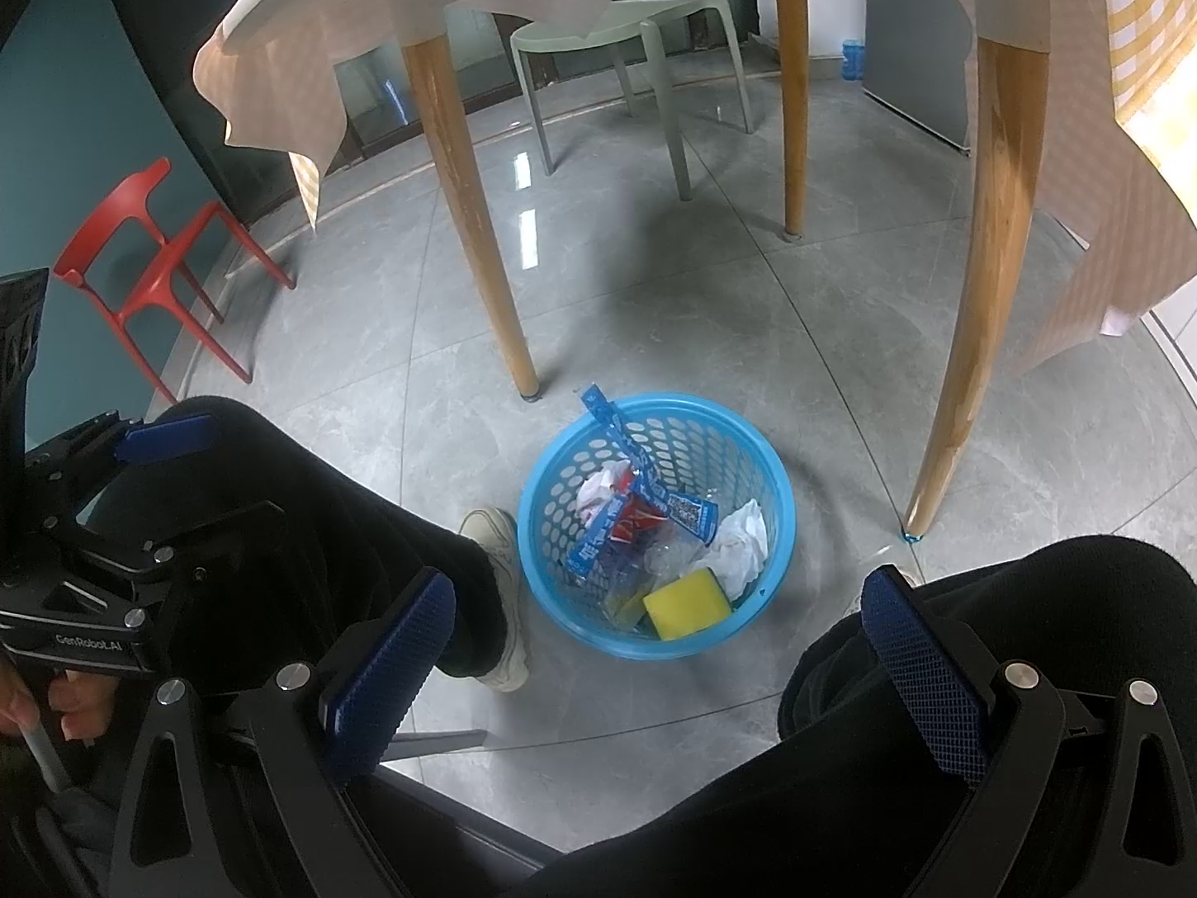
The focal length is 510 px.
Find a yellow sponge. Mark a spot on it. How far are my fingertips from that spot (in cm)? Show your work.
Where the fingertips would meet: at (663, 576), depth ~ 12.9 cm
Yellow sponge: at (685, 605), depth ~ 55.8 cm
Forward = object depth - fingertip depth = 55.8 - 12.9 = 42.9 cm
Right of the fingertips ~ 2.8 cm
Down from the fingertips ~ 15.6 cm
Straight-line distance = sqrt(forward**2 + right**2 + down**2) = sqrt(42.9**2 + 2.8**2 + 15.6**2) = 45.7 cm
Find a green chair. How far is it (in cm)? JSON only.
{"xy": [626, 34], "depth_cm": 77.5}
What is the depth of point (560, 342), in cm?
89.3
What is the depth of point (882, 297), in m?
0.847
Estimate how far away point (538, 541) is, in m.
0.557
